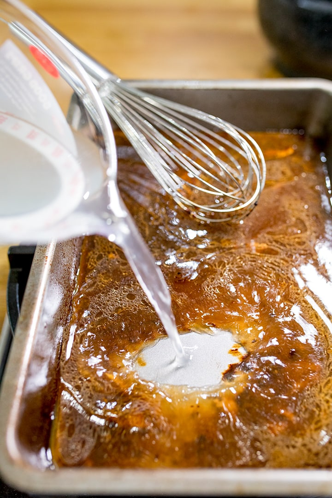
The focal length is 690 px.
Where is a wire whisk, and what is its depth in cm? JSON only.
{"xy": [180, 144], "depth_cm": 49.9}
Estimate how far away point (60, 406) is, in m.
0.370
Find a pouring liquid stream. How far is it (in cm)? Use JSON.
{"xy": [145, 275], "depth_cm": 36.6}
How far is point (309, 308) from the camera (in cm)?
41.0
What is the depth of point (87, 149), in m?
0.396
